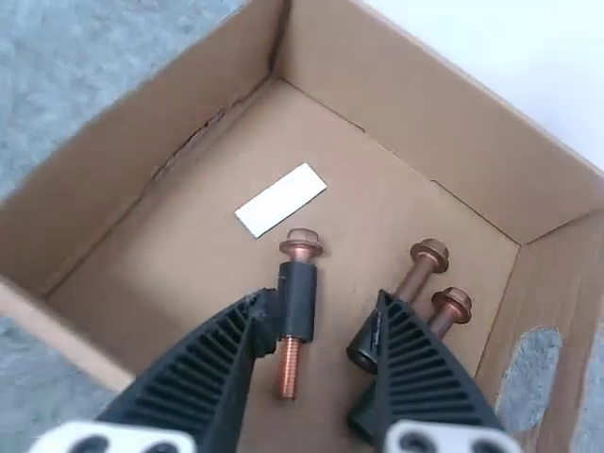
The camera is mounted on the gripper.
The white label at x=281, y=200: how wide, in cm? 1.8 cm
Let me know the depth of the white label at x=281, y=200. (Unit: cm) That's 21.6 cm.
